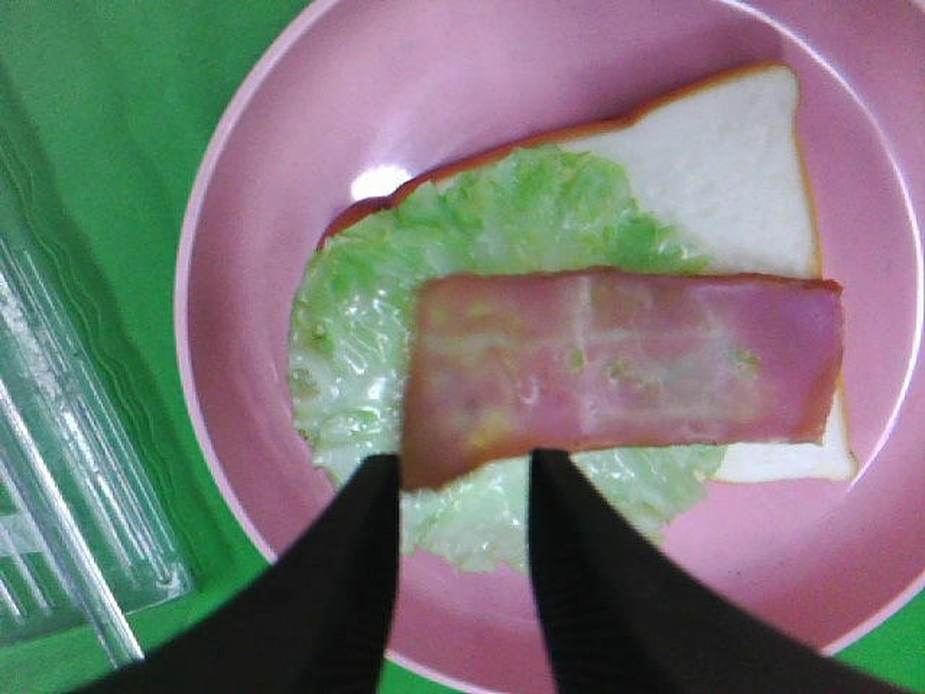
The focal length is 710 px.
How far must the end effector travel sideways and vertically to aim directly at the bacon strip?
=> Right: 1.2 inches, up: 0.1 inches.
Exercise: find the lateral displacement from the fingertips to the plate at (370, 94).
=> Left: 0.8 inches.
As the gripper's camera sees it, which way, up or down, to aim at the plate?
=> Up.
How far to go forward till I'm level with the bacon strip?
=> 2.0 inches.
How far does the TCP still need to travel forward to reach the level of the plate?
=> 3.4 inches.
